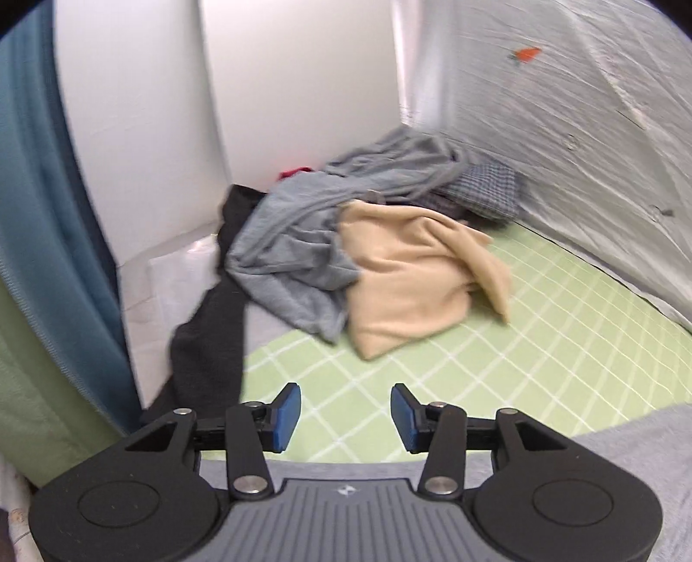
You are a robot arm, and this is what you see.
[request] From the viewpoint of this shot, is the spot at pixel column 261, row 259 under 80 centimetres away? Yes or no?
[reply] Yes
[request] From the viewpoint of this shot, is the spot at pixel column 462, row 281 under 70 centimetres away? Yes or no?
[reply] Yes
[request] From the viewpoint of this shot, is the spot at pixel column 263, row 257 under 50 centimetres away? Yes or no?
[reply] Yes
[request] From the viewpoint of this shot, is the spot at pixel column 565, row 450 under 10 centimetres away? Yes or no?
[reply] Yes
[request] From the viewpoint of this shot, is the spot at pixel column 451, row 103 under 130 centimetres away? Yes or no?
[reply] Yes
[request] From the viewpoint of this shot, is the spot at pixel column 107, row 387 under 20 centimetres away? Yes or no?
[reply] No
